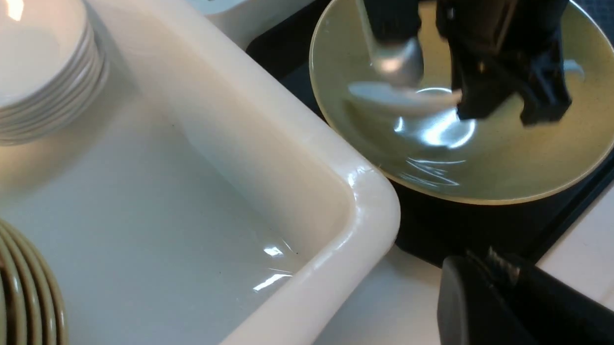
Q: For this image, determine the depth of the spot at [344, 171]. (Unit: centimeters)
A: About 21.6 cm
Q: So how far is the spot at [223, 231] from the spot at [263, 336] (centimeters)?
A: About 17.6 cm
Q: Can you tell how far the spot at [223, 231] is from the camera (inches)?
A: About 13.8 in
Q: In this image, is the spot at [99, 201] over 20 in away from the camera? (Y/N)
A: N
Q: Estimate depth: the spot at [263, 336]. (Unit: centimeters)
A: About 18.2 cm
